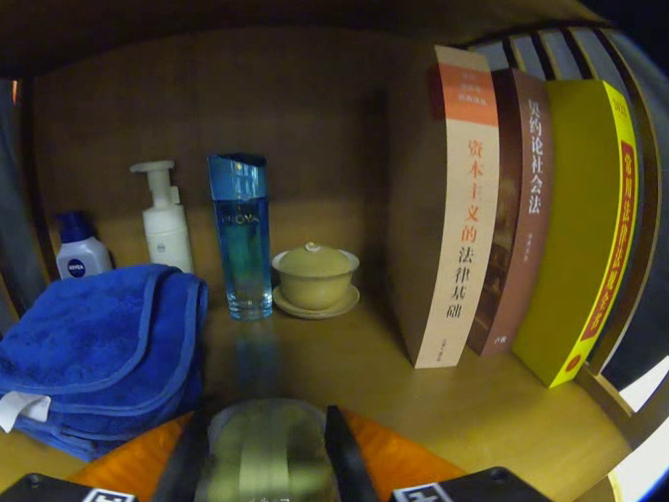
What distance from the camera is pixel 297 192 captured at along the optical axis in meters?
0.375

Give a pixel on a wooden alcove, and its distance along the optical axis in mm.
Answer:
[253,96], 327 mm

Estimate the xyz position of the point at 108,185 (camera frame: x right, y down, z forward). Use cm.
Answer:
(-26.2, -10.0, 31.6)

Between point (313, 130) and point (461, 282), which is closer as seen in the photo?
point (461, 282)

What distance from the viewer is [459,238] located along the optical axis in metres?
0.222

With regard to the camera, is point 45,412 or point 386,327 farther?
point 386,327

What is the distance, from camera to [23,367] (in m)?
0.130

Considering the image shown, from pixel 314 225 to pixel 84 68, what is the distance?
386mm

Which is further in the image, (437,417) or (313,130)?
(313,130)

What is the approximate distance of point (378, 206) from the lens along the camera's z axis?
1.323ft

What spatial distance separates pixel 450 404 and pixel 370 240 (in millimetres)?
252

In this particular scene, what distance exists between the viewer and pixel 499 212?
24.8 centimetres

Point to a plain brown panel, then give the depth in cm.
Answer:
[214,125], 32.8 cm

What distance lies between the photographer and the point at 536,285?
0.254 meters

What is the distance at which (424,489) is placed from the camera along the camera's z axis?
0.062 m

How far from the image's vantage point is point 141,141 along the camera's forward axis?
311mm

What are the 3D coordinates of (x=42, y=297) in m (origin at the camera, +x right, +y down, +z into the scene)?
(-0.260, 0.040, 0.204)

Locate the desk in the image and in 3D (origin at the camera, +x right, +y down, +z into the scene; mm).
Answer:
(462, 404), at (108, 130, 215)

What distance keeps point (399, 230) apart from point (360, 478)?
0.940 ft

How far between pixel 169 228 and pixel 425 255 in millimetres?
255
